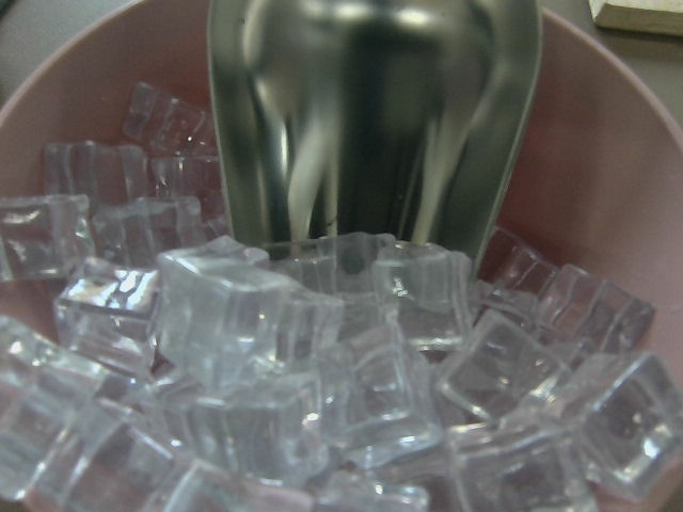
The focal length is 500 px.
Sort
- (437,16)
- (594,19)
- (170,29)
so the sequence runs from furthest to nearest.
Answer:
(594,19) → (170,29) → (437,16)

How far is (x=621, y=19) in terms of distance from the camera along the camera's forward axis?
0.311 metres

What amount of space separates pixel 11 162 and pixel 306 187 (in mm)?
86

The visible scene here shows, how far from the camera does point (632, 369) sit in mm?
117

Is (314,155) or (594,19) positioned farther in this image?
(594,19)

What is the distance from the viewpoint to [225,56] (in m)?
0.156

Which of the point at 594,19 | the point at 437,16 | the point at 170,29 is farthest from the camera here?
the point at 594,19

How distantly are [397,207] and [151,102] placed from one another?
0.321 ft

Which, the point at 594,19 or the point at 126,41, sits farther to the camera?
the point at 594,19

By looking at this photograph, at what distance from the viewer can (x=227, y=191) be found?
0.167 metres

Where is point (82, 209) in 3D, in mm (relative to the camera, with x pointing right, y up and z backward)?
(-77, 15, -148)

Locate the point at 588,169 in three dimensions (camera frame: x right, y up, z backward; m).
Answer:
(0.088, 0.032, -0.178)

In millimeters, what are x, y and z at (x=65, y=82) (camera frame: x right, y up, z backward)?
(-86, 55, -154)

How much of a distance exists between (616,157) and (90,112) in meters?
0.178

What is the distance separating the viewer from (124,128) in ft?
0.591

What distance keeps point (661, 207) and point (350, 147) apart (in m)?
0.099

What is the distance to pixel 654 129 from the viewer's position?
0.152 meters

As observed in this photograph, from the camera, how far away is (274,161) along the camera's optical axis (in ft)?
0.536

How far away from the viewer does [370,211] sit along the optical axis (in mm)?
169

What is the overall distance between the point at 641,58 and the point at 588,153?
0.609ft

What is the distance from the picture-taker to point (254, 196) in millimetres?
166
